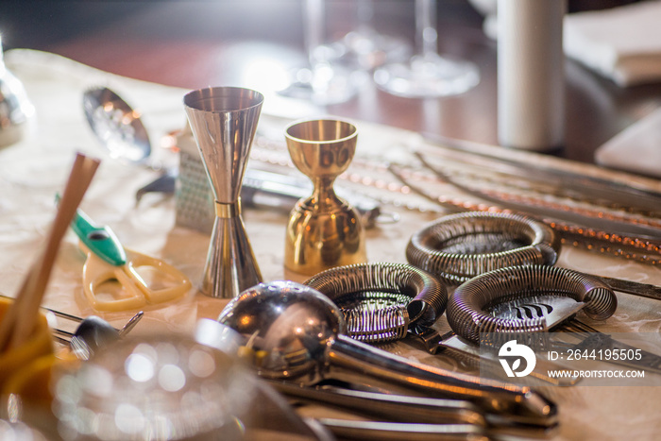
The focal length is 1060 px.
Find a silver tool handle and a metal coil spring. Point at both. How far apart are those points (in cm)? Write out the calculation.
Silver tool handle: at (438, 381), depth ≈ 47.5 cm
Metal coil spring: at (522, 288), depth ≈ 55.1 cm
Difference in the image plane ≈ 6.3 cm
Depth difference = 55.1 − 47.5 = 7.6 cm
Straight-line distance = √(difference in the image plane² + depth difference²) = √(6.3² + 7.6²) = 9.9 cm
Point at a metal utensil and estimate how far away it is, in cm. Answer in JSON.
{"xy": [326, 352], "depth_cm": 49.4}
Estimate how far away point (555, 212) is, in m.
0.678
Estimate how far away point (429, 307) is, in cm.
54.0
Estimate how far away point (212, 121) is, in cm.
55.7
